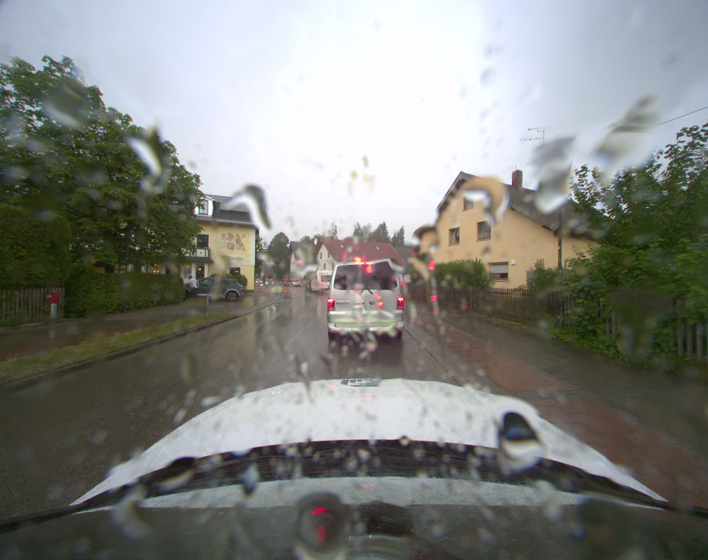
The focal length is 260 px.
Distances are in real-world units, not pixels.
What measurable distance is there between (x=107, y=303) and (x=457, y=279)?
46.3 ft

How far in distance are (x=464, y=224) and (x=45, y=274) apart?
20018mm

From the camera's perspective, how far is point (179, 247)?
564 inches

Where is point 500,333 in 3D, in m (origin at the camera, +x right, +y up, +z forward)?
(3.64, -1.40, 6.82)

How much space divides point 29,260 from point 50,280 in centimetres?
77

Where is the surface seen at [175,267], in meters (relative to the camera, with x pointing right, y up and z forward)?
(-16.48, 0.97, 23.79)

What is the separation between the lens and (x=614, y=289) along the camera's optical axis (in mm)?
5168

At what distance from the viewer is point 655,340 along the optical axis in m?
4.16

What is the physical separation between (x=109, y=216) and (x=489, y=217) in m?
19.0

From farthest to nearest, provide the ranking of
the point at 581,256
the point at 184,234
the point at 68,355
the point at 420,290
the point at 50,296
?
1. the point at 420,290
2. the point at 184,234
3. the point at 50,296
4. the point at 581,256
5. the point at 68,355

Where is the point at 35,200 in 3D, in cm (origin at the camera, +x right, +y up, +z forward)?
(-1188, 281, 973)

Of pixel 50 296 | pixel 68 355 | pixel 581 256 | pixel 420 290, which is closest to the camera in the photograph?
pixel 68 355

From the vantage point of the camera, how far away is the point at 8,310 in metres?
7.19

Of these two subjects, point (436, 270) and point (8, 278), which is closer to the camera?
point (8, 278)

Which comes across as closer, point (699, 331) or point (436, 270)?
point (699, 331)

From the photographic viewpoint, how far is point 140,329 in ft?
24.9

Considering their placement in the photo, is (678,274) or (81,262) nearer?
(678,274)

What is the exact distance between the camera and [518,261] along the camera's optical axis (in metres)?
14.8

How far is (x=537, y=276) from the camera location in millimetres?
10218

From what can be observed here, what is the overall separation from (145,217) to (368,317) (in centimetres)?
1012

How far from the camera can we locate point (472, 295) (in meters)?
10.5

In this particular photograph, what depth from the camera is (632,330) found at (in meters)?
4.57

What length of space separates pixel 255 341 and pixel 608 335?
26.4 meters
